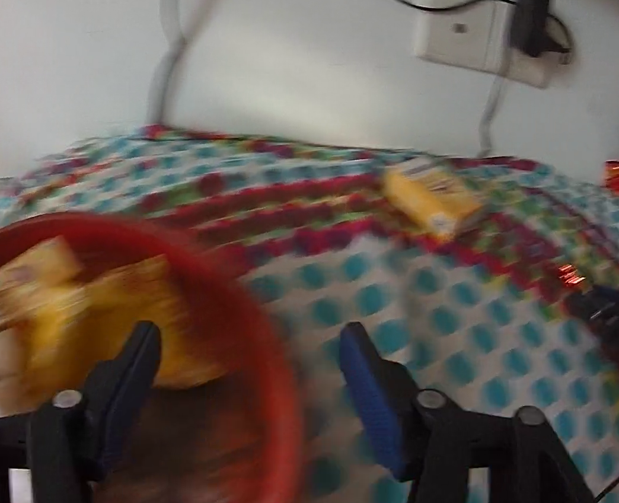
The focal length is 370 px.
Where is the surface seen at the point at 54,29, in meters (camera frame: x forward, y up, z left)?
(0.288, 0.262, 0.290)

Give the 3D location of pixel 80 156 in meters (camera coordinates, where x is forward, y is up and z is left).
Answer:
(0.355, 0.110, 0.266)

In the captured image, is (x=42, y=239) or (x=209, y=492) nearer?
(x=209, y=492)

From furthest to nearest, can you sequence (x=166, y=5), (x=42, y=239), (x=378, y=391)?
1. (x=166, y=5)
2. (x=42, y=239)
3. (x=378, y=391)

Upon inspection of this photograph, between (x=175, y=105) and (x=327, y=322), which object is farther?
(x=175, y=105)

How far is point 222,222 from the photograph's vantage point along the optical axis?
30.7 cm

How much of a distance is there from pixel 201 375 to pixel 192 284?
81 millimetres

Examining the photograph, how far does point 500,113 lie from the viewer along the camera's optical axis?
14.87 inches

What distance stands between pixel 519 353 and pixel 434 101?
280mm

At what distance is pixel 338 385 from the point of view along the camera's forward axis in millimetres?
218

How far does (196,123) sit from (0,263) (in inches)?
10.69

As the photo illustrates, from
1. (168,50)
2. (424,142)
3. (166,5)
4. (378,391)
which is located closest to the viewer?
(378,391)

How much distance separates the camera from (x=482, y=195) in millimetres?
370

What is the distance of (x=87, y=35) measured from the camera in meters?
0.30

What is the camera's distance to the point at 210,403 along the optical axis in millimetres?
198

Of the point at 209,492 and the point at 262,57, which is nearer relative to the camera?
the point at 209,492

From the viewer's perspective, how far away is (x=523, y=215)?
0.35 m

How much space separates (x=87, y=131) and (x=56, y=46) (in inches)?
5.02

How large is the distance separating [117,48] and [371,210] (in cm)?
32.8

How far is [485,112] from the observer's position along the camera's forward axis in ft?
1.24

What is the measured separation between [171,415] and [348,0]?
1.251 ft

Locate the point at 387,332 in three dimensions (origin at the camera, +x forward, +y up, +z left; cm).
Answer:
(23.5, -5.4, -5.3)

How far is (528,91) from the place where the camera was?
1.154 feet
